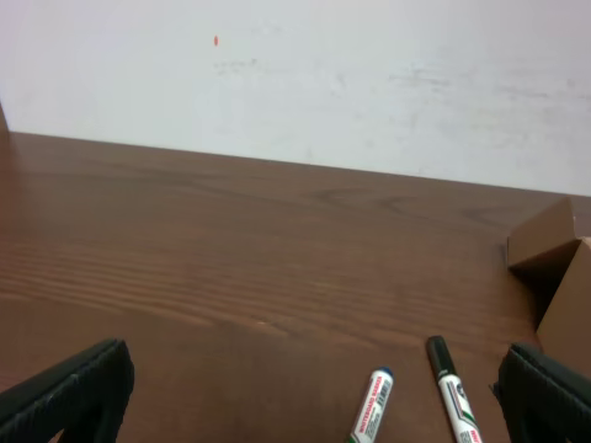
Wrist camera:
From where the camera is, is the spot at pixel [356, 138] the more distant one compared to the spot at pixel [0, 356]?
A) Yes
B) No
A
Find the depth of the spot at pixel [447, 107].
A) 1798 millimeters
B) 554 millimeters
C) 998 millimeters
B
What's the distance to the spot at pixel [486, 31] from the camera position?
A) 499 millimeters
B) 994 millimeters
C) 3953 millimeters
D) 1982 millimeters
A
